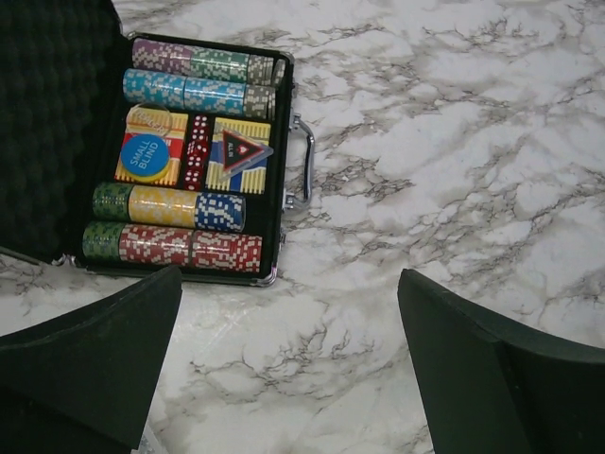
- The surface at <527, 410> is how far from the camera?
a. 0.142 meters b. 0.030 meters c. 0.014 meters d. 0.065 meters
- d
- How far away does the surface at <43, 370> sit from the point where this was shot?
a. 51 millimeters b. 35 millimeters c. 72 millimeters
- c
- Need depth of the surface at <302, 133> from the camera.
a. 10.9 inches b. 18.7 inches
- b
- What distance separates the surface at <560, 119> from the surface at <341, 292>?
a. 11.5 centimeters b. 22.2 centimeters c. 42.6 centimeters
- c
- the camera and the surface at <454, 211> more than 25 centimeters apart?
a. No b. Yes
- b
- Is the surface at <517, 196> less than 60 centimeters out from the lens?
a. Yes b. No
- a
